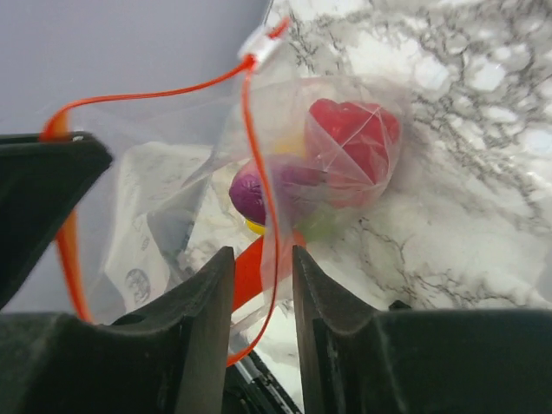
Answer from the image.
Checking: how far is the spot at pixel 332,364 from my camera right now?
Approximately 5.2 cm
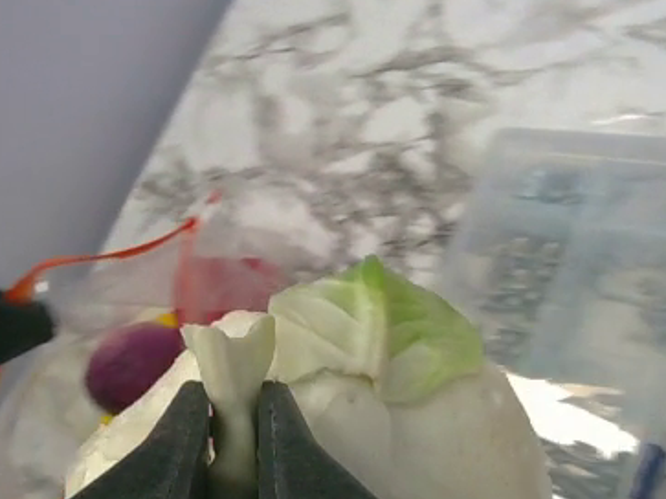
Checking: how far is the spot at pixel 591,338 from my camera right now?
Approximately 39.3 cm
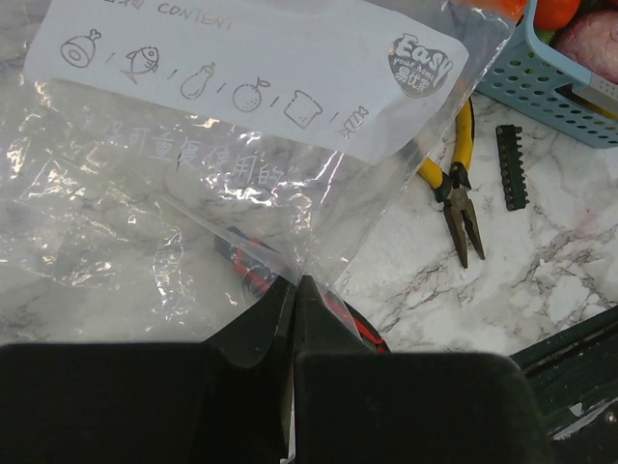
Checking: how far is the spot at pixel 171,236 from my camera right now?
Approximately 25.3 cm
